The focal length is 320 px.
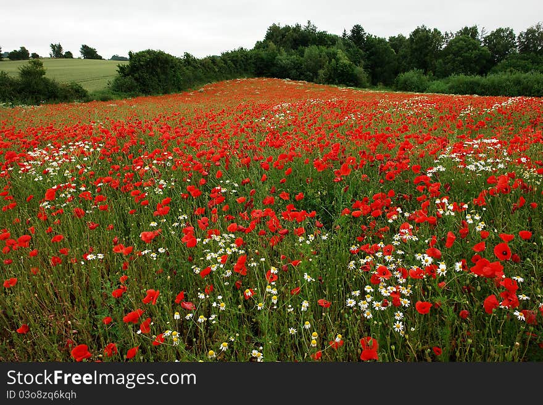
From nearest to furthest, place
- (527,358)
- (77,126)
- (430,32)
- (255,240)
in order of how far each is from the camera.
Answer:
(527,358) < (255,240) < (77,126) < (430,32)

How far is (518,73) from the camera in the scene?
34406 mm

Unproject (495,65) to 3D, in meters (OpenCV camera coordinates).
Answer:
(38.00, -23.38, 54.97)

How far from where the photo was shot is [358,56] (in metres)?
56.2

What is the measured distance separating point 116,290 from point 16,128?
12024 millimetres

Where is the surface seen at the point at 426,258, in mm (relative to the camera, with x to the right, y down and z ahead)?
(1179, 428, 2467)

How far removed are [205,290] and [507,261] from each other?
2275 millimetres

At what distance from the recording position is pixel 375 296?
235cm

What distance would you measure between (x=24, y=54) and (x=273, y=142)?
80093mm

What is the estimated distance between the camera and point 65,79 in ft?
126

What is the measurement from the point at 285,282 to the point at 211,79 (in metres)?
38.1

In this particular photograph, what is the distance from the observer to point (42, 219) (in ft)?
11.2

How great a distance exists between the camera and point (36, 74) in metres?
24.5

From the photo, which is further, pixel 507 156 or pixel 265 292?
pixel 507 156

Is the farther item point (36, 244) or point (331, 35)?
point (331, 35)

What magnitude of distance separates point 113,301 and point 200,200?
6.98 feet

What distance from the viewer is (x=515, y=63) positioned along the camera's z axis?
48.1 meters

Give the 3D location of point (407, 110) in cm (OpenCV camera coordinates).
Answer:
(455, -307, 1081)

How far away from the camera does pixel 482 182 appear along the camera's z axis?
360cm

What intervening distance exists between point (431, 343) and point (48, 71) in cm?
5609

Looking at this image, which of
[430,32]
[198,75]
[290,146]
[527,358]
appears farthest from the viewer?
[430,32]

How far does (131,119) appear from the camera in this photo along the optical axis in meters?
10.6
